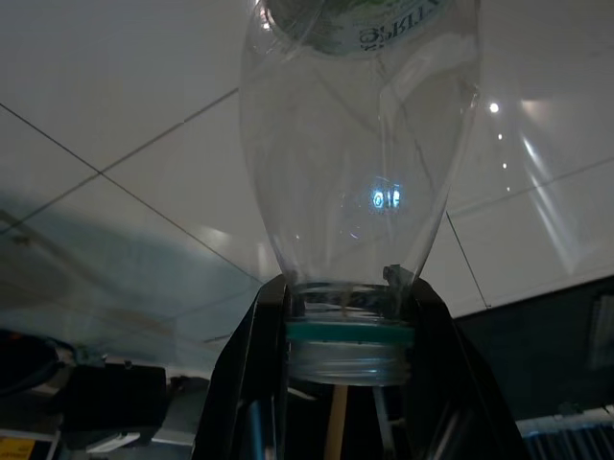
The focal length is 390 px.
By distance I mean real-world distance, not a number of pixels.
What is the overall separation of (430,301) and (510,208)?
3.426ft

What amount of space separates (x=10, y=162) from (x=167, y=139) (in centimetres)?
35.6

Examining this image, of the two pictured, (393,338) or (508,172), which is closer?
(393,338)

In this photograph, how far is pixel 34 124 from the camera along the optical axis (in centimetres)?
77.2

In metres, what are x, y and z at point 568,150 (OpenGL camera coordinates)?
(0.583, 0.166, -0.874)

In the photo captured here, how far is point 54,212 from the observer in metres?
0.945

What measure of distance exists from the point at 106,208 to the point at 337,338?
99.1 centimetres

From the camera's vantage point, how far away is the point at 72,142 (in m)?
0.799

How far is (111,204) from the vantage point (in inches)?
36.54

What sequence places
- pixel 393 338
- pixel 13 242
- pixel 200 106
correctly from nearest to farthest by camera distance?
pixel 393 338
pixel 200 106
pixel 13 242

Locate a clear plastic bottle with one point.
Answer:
(360, 144)

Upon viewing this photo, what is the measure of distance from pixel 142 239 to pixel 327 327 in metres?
1.039

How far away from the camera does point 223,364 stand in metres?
0.077

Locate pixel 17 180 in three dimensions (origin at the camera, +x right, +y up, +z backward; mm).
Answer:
(-652, 99, -867)

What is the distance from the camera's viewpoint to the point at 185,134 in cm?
78.3

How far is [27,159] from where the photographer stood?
82.7 cm

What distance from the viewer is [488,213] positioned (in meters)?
1.018

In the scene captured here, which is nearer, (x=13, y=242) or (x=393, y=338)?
(x=393, y=338)
